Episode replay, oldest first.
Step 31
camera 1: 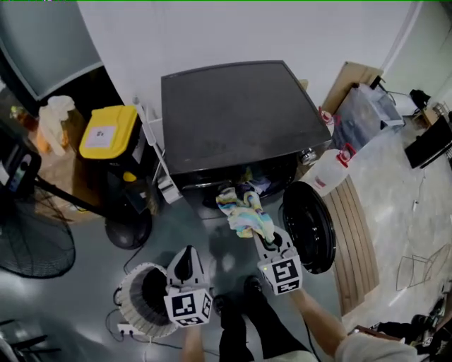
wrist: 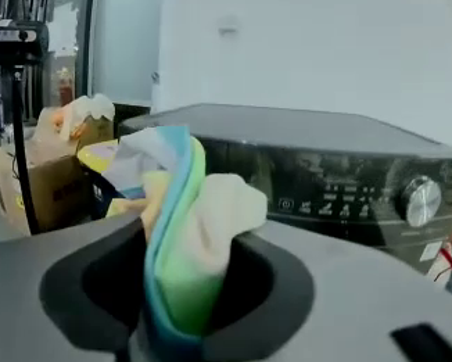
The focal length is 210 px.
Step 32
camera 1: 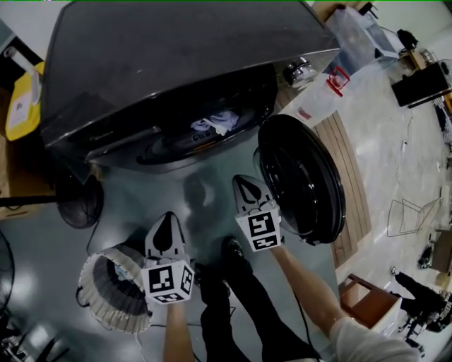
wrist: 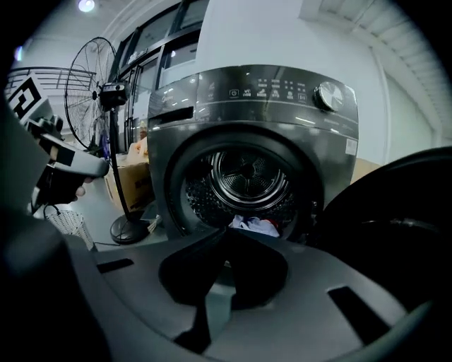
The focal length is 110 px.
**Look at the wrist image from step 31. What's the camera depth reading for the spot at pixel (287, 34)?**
about 797 millimetres

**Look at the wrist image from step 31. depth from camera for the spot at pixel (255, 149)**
about 280 millimetres

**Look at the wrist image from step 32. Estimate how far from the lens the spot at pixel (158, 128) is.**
about 259 millimetres

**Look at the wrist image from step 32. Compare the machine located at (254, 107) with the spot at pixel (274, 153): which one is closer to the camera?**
the machine located at (254, 107)

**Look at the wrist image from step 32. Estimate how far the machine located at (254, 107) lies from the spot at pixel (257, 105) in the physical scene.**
about 7 millimetres

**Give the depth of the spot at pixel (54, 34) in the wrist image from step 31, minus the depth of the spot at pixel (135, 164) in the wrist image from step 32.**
386 millimetres

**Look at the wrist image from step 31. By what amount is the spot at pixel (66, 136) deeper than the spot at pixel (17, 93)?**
about 545 millimetres

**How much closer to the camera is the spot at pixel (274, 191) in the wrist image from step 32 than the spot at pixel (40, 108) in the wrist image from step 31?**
973 millimetres

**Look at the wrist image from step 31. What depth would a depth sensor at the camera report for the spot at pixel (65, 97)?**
about 1163 millimetres

